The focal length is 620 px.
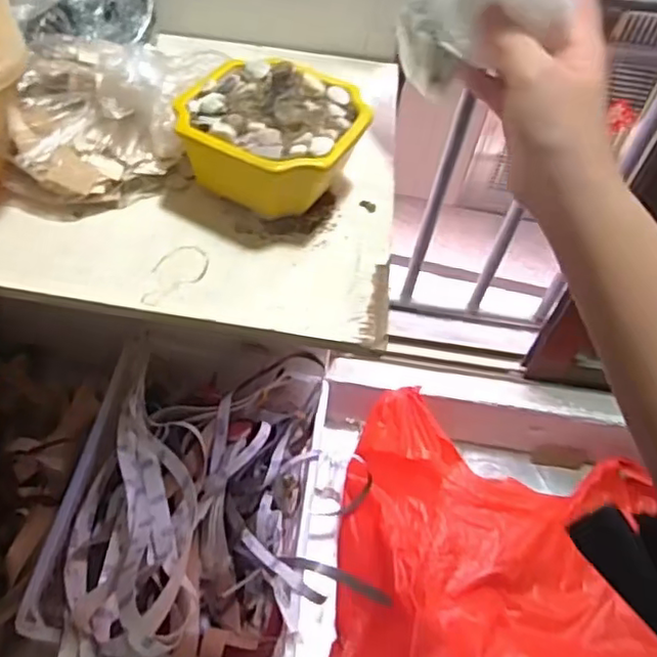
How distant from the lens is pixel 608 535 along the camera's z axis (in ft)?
1.150

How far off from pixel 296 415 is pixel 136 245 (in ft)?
1.673

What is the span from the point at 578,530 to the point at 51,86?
0.407 meters

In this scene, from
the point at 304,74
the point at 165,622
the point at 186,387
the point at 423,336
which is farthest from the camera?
the point at 423,336

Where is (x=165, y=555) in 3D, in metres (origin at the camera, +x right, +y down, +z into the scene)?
(-0.186, 0.249, 0.706)

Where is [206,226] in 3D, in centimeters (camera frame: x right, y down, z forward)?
(-7.8, -6.5, 38.0)

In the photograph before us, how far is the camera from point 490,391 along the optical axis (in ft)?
3.186

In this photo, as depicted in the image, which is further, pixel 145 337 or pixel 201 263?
pixel 145 337

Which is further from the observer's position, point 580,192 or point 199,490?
point 199,490

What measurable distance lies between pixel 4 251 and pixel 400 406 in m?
0.624

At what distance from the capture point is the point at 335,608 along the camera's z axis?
2.777 feet

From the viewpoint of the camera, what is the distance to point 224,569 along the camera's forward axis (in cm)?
75.7

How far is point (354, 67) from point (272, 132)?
0.705 ft

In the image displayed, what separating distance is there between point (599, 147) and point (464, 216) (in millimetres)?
698

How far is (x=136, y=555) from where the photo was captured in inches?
26.46

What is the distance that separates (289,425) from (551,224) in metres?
0.537

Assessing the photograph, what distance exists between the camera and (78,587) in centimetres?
67.9

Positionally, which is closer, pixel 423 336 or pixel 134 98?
pixel 134 98

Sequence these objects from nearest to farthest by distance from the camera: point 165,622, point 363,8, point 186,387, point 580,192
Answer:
1. point 580,192
2. point 363,8
3. point 165,622
4. point 186,387

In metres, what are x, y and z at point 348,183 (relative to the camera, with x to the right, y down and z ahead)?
(0.012, -0.101, 0.422)

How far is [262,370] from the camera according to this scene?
868 millimetres

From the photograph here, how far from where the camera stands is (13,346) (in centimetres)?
89.4

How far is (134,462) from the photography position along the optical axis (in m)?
0.760
